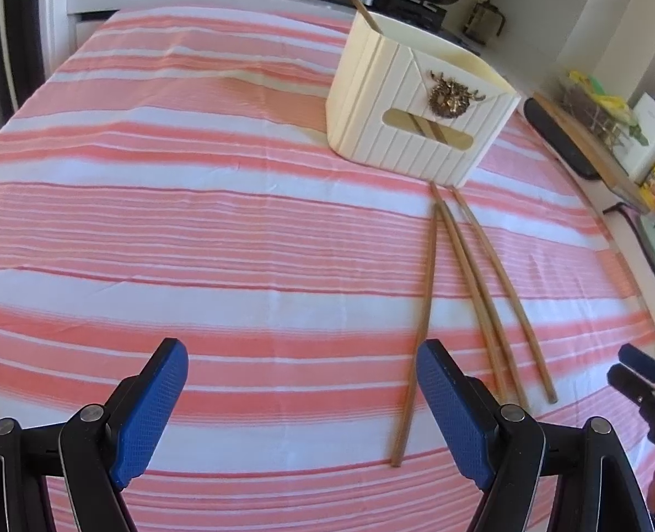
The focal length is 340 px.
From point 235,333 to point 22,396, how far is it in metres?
0.130

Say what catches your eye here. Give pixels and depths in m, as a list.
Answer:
- white holder (413,119): 0.274 m

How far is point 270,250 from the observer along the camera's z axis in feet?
0.727

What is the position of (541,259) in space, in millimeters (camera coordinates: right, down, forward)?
(239, -5, 326)

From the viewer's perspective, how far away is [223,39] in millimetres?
419

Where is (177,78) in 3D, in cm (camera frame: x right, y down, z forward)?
(-16.8, -21.3, 31.7)

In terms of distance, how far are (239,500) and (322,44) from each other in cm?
61.5

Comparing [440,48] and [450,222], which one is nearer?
[450,222]

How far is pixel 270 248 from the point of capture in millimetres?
222

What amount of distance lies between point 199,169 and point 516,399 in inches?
11.73

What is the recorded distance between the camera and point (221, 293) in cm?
19.3

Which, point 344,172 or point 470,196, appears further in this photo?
point 470,196

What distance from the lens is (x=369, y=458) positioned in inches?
6.33

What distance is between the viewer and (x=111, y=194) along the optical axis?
20.6cm

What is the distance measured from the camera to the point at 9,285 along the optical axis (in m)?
0.141

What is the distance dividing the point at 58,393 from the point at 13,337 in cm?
4.7

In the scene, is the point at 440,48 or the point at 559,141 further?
the point at 559,141

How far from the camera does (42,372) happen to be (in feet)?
0.416
